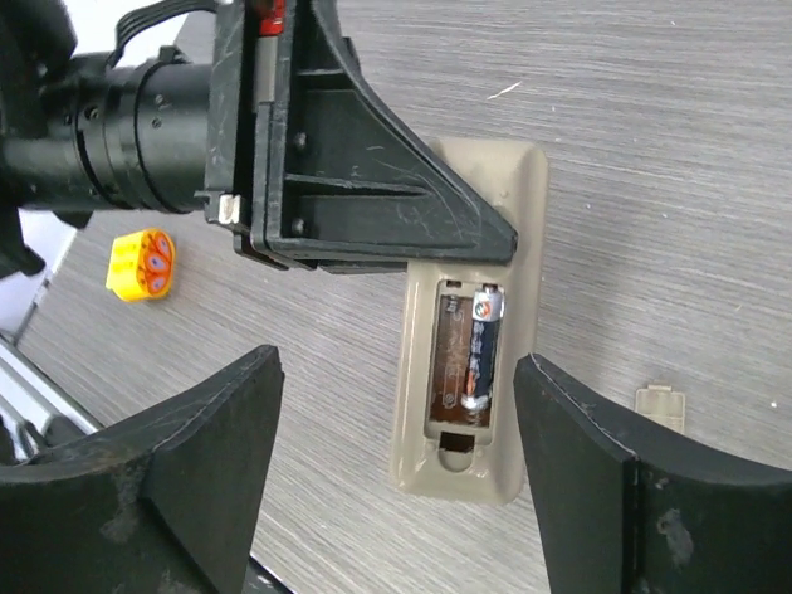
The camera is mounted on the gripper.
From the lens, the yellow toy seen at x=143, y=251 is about 47 centimetres away.
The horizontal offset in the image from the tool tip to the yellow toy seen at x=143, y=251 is 23 centimetres left.
